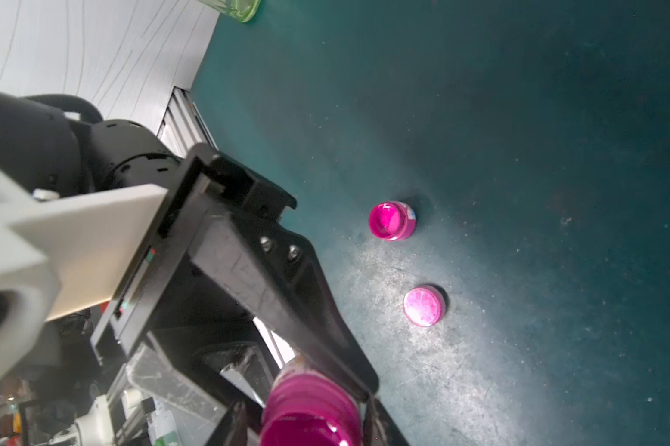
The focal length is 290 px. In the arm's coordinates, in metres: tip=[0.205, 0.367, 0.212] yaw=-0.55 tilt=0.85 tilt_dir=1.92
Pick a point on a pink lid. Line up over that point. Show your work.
Pink lid: at (424, 305)
Spot straight below the gripper: (300, 417)
Offset right in the picture ≈ -0.025 m, after correcting for the viewing angle (in raw pixels, the point is right of the landing spot)
Offset up in the picture ≈ 0.010 m
Picture right, in the arm's axes = (cos(yaw), sin(yaw)) = (cos(-0.55), sin(-0.55)) = (0.853, -0.523)
Picture up, in the arm's axes = (-sin(yaw), cos(yaw)) = (0.523, 0.853)
Move = offset right * picture right + offset up * picture up = -0.025 * (0.853, -0.523) + 0.010 * (0.523, 0.853) = (-0.016, 0.022) m
New position = tip + move = (0.205, 0.367) + (-0.016, 0.022) = (0.189, 0.389) m
Length of the move = sqrt((-0.016)^2 + 0.022^2) = 0.027 m
Lined up already (within 0.02 m)? 0.027 >= 0.02, so no
